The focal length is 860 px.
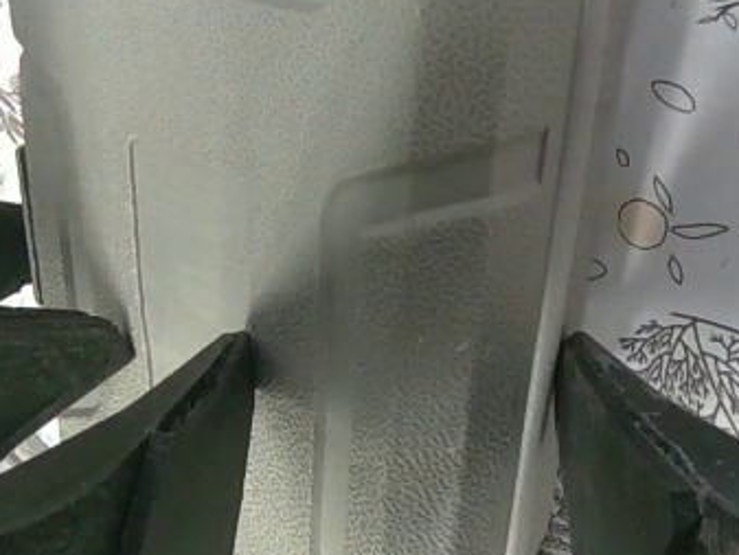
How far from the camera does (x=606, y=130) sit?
0.133 m

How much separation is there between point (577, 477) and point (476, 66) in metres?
0.063

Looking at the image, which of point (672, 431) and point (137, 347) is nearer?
point (672, 431)

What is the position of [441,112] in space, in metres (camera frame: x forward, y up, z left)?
(0.107, 0.021, -0.009)

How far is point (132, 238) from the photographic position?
0.531 ft

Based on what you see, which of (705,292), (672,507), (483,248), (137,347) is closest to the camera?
(672,507)

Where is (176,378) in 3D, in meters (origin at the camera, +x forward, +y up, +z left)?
(0.120, -0.014, 0.026)

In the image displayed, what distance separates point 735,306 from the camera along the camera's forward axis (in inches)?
5.40

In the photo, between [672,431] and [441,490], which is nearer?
[672,431]

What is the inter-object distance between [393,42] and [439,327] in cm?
3.9

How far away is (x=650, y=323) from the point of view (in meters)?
0.148

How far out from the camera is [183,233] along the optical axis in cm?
15.0

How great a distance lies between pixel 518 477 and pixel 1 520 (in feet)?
0.279

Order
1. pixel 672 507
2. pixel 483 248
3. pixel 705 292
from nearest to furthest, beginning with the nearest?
pixel 672 507
pixel 483 248
pixel 705 292

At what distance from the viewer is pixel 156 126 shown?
0.476 feet

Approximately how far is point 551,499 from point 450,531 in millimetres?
32

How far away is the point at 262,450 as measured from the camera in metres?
0.154

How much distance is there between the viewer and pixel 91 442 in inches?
3.82

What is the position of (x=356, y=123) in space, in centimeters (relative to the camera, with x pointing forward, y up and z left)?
(11.5, 2.1, 0.2)

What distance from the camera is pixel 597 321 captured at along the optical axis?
156 millimetres

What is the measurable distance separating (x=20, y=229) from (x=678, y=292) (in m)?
0.145

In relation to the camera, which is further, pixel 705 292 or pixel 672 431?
pixel 705 292
